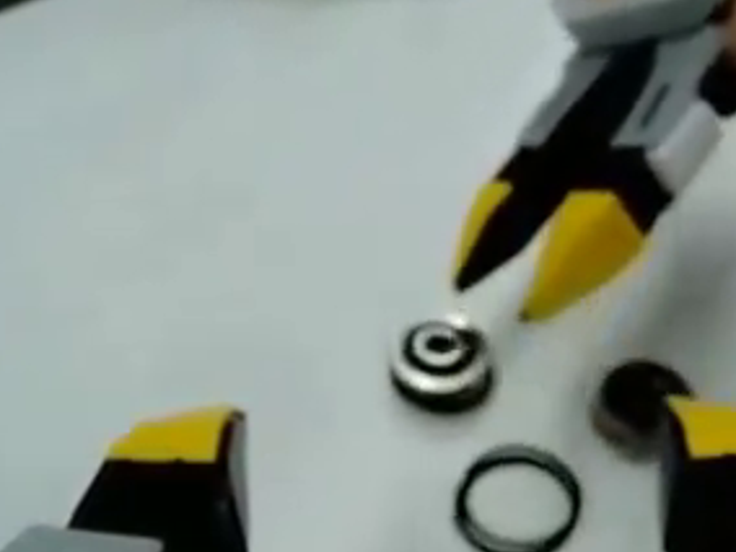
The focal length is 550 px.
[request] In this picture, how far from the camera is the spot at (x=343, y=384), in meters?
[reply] It's 0.236 m away.
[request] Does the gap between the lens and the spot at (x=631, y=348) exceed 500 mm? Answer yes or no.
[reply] no
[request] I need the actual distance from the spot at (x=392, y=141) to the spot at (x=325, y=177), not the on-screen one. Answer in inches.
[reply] My estimate is 2.5 in.
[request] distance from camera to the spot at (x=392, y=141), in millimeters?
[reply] Somewhere near 385 mm.
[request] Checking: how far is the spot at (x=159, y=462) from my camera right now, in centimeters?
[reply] About 9.6 cm.
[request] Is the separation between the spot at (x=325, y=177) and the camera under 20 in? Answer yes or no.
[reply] yes
